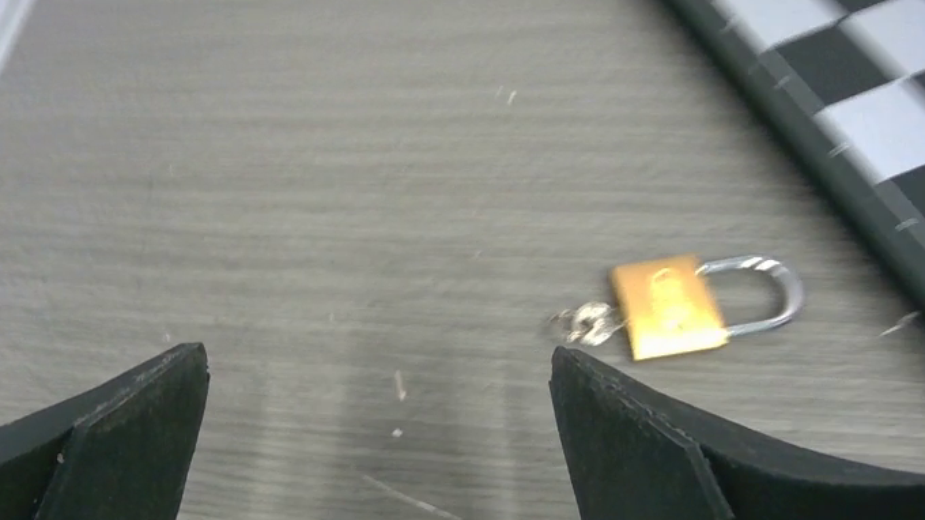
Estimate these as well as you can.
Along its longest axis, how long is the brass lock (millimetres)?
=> Somewhere around 69mm.
